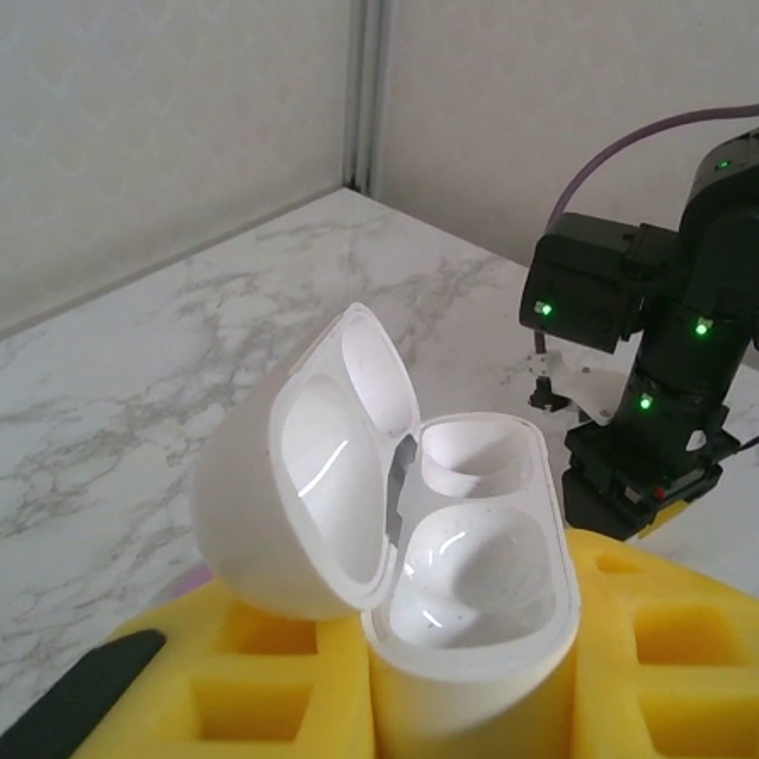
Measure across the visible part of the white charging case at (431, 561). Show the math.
Physical span ~ 4.5 cm
Edges: (264, 379), (565, 707)
Span in the image = sqrt((565 - 264)**2 + (707 - 379)**2) = 445 px
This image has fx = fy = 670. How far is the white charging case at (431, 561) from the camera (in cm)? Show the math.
Distance from the camera = focal length * physical span / span in the image = 670 * 4.5 / 445 = 6.8 cm
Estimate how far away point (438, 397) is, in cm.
57.2
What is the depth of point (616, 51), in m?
0.68
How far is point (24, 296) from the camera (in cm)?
57.3
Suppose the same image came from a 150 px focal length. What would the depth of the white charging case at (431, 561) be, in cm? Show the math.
Distance from the camera = focal length * physical span / span in the image = 150 * 4.5 / 445 = 1.5 cm
